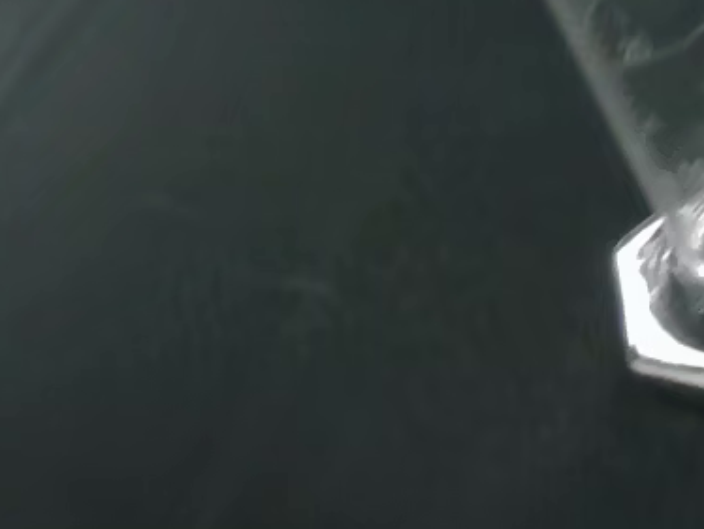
viewer distance to the point at (592, 159) = 11.6 inches
viewer distance to the point at (232, 415) = 11.7 inches
viewer distance to the point at (147, 61) = 18.2 inches
viewer distance to the point at (6, 202) = 17.5 inches
viewer distance to the point at (494, 473) = 9.7 inches
viewer distance to the point at (375, 275) = 12.0 inches
range to the point at (194, 8) = 18.6 inches
distance the point at (147, 61) to the point at (232, 415) = 8.3 inches
